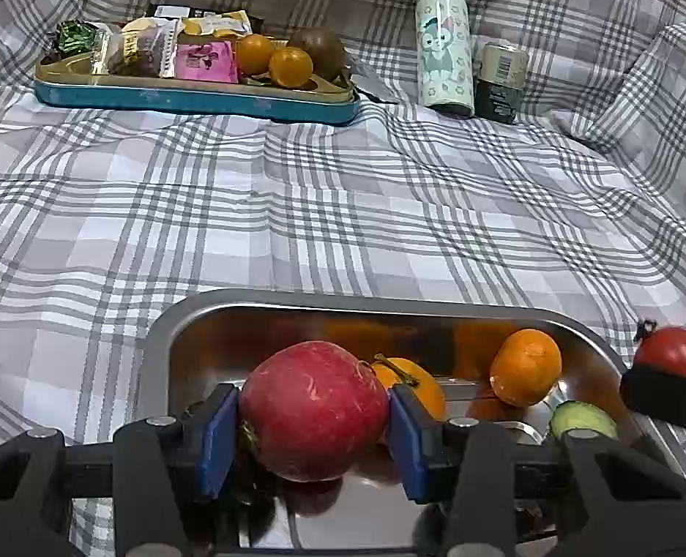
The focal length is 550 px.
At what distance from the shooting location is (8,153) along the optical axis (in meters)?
0.318

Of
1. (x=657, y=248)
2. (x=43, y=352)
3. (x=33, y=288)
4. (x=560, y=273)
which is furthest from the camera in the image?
(x=657, y=248)

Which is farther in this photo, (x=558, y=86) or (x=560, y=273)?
(x=558, y=86)

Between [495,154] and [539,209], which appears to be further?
[495,154]

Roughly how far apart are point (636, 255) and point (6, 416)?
0.447 meters

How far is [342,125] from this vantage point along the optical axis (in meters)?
0.476

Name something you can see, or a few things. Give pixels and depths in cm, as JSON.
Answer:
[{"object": "red apple", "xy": [312, 411], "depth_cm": 13.3}, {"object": "blue tin tray", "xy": [195, 98], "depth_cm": 43.1}, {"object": "brown kiwi", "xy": [320, 49], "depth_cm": 48.5}, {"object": "steel tray", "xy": [195, 327], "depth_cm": 23.3}, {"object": "small can", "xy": [503, 82], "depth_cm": 58.7}, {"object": "patterned bottle", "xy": [446, 45], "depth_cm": 56.3}]

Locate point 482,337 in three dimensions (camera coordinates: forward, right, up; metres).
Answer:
(0.282, 0.074, -0.031)

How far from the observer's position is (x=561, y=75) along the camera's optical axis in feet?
1.999

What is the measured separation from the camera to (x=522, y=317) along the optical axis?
0.953 ft

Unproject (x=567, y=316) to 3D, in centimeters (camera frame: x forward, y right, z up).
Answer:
(31.9, 13.9, -2.4)

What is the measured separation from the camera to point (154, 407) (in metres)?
0.189

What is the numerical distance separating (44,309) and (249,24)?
1.469ft

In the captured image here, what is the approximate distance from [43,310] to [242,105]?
10.81 inches

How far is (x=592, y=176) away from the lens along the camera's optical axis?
527 mm

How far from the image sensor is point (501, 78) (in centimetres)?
58.5

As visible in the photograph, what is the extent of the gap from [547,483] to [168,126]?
399 mm

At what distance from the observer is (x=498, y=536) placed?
66mm
